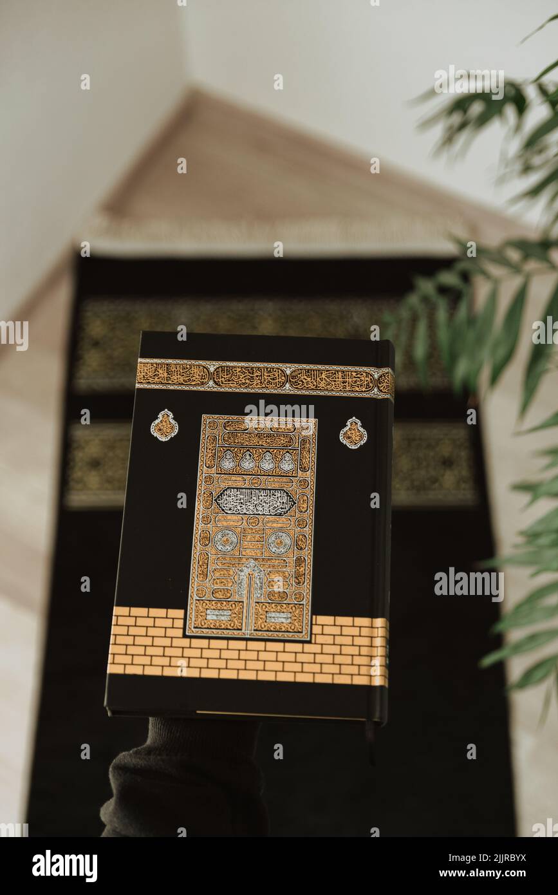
From the book spine at (383,534), how far is the dark sleeve at (188,782)? In centimetres, please. Roughly is fine. 21
What's the range from the camera to the book cover at (255,530)? In centimetres, please. Roughly is fine. 80
Can you tell how far the dark sleeve is from the camera? In centimetres, please. Roughly is fine. 83
Using depth, how far is the book cover at (255,530) from pixel (284,613)? In centimetres, please. Roughly is fine. 5
